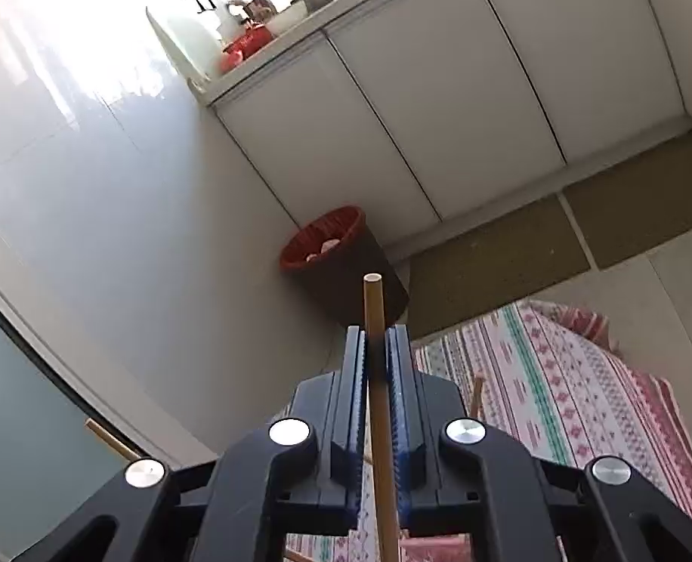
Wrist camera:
Q1. Is the point at 41,305 in excess of 29 cm from the lens?
A1. yes

Q2. Is the point at 234,91 or is the point at 647,430 the farther one from the camera?
A2. Looks like the point at 234,91.

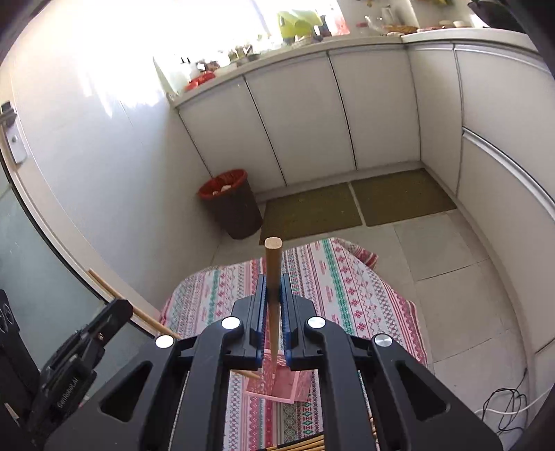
Q3. Is the point at 275,81 in excess of 60 cm from the lens?
A3. yes

Q4. Is the point at 194,86 or is the point at 115,170 the farther one from the camera?
A4. Looks like the point at 194,86.

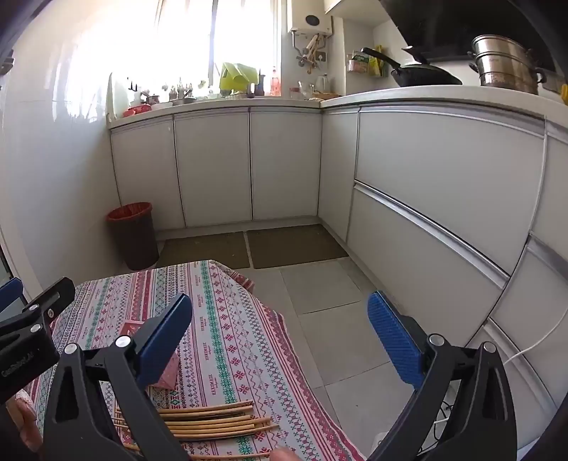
Q5. Is the point at 120,107 in excess of 66 cm from the lens?
A5. yes

Q6. Is the point at 134,329 or is the point at 247,126 the farther one from the camera?
A6. Looks like the point at 247,126.

